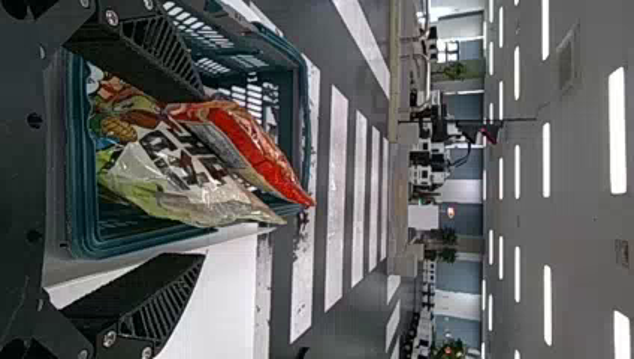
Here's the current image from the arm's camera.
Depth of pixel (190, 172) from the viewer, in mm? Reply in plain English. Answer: Looking through the camera, pixel (190, 172) is about 223 mm away.
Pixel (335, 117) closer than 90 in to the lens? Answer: No.
